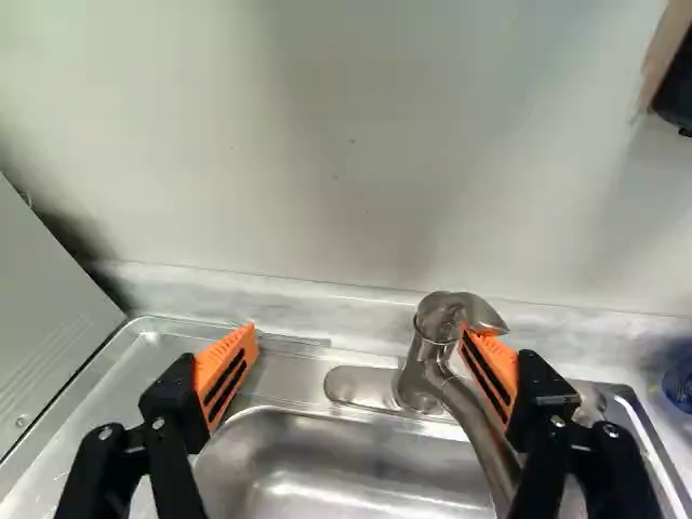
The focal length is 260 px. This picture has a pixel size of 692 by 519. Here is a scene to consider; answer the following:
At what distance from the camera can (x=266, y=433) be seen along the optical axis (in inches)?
15.03

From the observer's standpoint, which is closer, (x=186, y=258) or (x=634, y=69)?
(x=634, y=69)

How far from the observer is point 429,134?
0.802ft

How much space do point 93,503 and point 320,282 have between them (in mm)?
328

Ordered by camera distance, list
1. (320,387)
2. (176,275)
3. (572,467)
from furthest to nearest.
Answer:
(176,275), (320,387), (572,467)

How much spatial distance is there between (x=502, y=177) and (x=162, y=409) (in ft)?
1.032

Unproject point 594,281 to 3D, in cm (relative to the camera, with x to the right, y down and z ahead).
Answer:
(30.3, 1.2, 32.5)

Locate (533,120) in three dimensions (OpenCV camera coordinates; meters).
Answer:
(0.156, -0.134, 0.224)

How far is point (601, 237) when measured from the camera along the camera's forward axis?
0.285 m

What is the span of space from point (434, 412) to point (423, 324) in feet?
0.538

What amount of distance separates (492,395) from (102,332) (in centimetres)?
53.0

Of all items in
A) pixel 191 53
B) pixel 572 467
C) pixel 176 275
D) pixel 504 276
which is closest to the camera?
pixel 572 467

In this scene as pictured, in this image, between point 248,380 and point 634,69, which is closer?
point 634,69

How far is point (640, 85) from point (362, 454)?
0.520m

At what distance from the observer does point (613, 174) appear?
0.241 meters

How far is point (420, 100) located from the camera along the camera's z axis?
0.227m

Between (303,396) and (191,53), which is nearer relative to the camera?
(191,53)

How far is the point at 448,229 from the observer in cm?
30.9

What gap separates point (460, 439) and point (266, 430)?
0.271 meters

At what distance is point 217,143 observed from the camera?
0.916 feet

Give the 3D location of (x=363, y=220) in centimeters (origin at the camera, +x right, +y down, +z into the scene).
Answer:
(0.8, -6.4, 31.7)

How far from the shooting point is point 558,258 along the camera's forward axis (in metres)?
0.312

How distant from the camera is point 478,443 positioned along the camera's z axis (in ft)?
0.533
